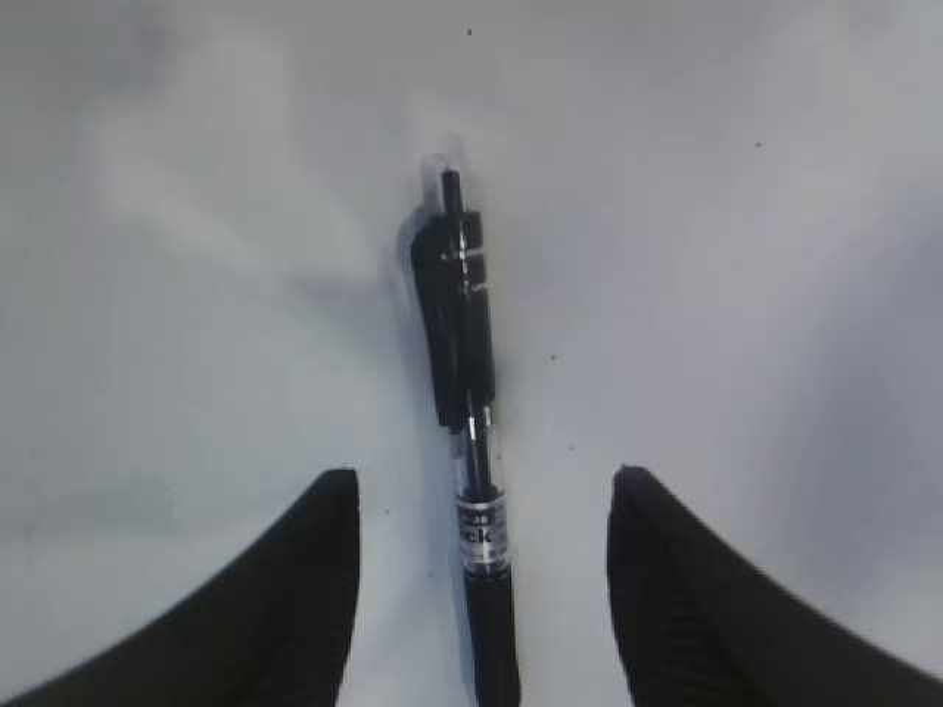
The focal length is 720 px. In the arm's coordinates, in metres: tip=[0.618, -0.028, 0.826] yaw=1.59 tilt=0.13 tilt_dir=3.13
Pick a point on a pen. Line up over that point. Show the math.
Pen: pixel (467, 444)
Going straight down, the gripper lands at: (482, 422)
Offset right in the image ≈ -0.003 m
Offset up in the image ≈ -0.006 m
Image right, in the arm's axes = (cos(yaw), sin(yaw)) = (cos(1.59), sin(1.59)) = (-0.019, 1.000)
Image up, in the arm's axes = (-sin(yaw), cos(yaw)) = (-1.000, -0.019)
Move = offset right × image right + offset up × image up = -0.003 × (-0.019, 1.000) + (-0.006) × (-1.000, -0.019) = (0.006, -0.003) m
Goal = tip + move = (0.618, -0.028) + (0.006, -0.003) = (0.624, -0.031) m
Length of the move = √(0.006² + (-0.003)²) = 0.007 m
Lined up already (within 0.02 m)? 0.007 < 0.02, so yes
